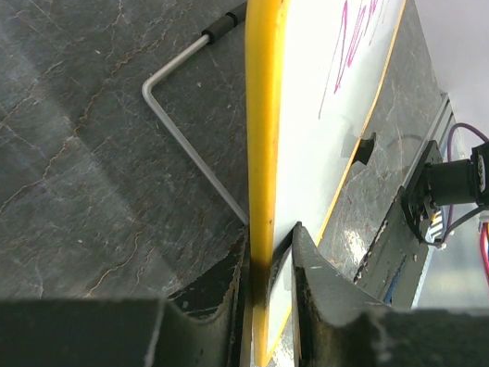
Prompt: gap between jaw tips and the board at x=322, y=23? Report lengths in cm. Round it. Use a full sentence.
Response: From the end effector fingertips to the board at x=322, y=23 it is 9 cm.

